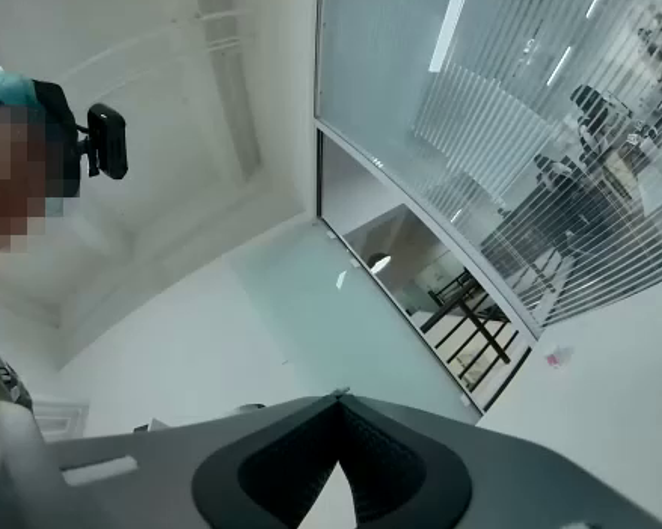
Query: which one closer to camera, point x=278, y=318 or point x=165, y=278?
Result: Point x=278, y=318 is the nearer one.
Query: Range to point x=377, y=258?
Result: Point x=377, y=258 sits about 4.39 m away.
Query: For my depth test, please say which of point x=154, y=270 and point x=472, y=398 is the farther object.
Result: Point x=154, y=270 sits farther back.
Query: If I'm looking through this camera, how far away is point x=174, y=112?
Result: Close to 1.55 m.
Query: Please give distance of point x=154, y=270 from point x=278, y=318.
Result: About 1.50 m, straight-line.
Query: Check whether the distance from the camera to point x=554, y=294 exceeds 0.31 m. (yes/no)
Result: yes
